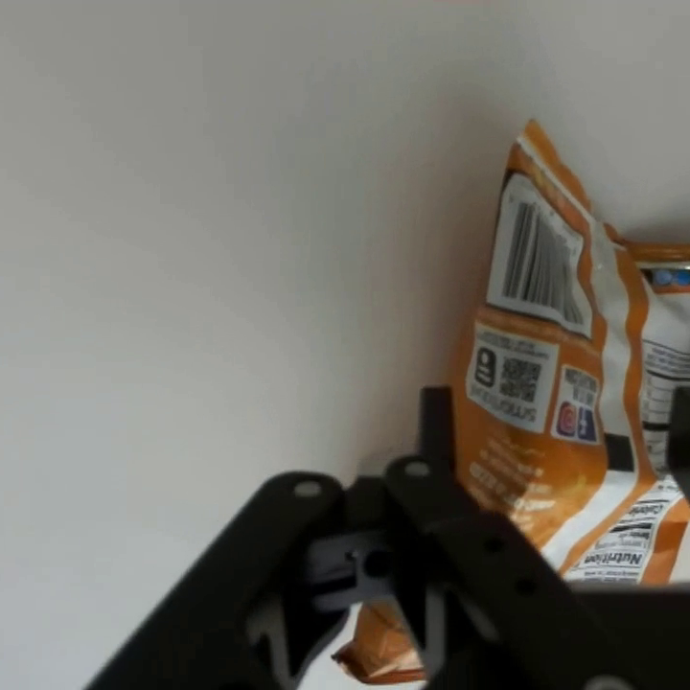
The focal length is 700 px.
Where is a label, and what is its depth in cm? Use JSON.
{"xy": [512, 370], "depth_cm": 16.1}
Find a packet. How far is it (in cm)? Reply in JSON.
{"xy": [618, 319], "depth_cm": 18.8}
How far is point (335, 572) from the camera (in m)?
0.115
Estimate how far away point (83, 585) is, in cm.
17.7
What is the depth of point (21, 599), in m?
0.172
